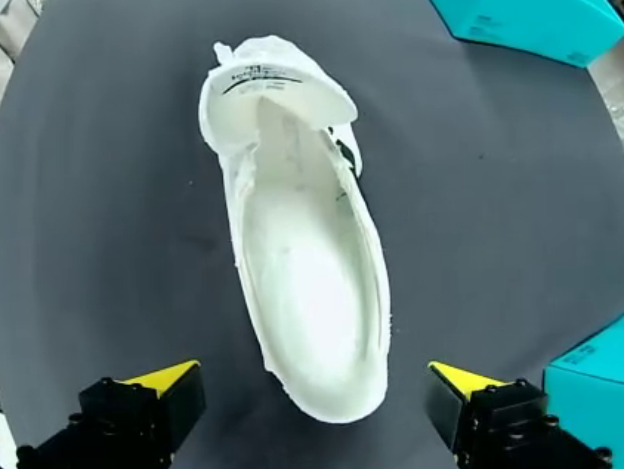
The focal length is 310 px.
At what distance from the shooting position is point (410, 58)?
0.29 meters

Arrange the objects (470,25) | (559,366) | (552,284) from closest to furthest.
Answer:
(559,366), (552,284), (470,25)

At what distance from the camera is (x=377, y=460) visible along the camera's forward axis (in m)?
0.22

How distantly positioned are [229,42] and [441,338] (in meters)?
0.36

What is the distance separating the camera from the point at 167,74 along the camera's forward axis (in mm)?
274

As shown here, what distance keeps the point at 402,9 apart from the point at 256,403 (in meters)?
0.46

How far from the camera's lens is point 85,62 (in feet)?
0.91

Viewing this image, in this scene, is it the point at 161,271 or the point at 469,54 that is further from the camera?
the point at 469,54

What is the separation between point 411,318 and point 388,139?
0.16m

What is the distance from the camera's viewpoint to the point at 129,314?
0.23m

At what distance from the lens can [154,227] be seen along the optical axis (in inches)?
9.68

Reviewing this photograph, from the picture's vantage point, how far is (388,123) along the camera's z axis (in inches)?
10.77

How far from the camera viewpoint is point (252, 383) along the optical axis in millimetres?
228

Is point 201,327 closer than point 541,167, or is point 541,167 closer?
point 201,327

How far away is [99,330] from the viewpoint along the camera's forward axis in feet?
0.74

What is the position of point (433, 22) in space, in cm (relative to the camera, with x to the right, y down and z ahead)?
(15.3, -27.3, 30.7)

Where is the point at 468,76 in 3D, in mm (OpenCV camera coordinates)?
(178, -186, 293)

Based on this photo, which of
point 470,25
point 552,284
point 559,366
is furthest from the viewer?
point 470,25

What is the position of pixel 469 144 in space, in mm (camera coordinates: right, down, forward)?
(158, -93, 276)

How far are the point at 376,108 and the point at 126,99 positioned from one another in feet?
0.85

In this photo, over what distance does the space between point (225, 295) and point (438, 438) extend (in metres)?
0.23

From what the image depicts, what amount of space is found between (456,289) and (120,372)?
31.1 centimetres

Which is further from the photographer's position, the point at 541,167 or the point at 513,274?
the point at 541,167
